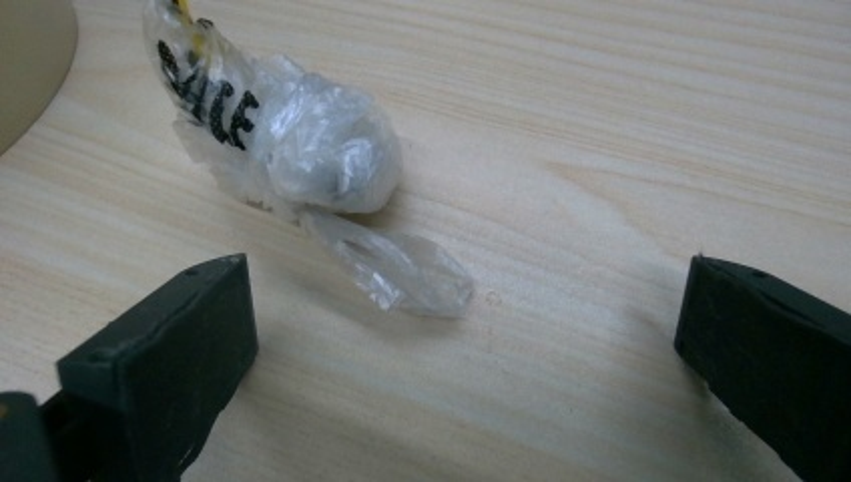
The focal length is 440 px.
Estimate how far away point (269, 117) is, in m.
0.09
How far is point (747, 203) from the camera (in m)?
0.11
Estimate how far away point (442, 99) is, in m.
0.13
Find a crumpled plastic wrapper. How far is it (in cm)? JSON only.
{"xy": [302, 141], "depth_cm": 8.6}
